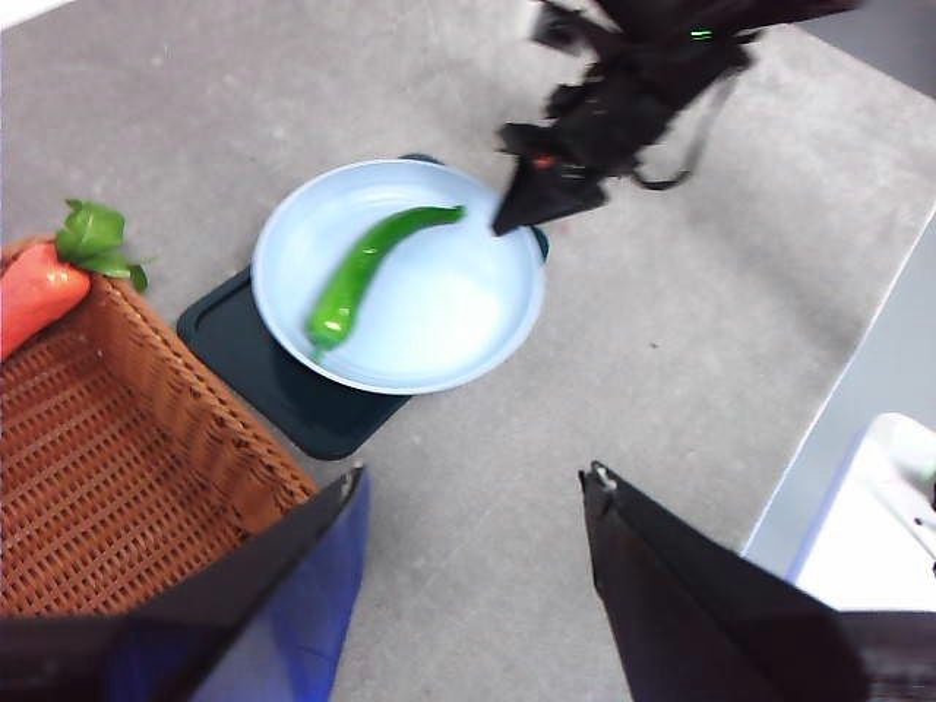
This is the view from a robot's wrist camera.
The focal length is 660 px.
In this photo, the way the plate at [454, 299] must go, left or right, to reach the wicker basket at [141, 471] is left.
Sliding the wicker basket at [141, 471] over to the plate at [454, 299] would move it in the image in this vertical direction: up.
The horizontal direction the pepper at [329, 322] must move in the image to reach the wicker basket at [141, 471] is left.
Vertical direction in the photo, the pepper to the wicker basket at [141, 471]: down.
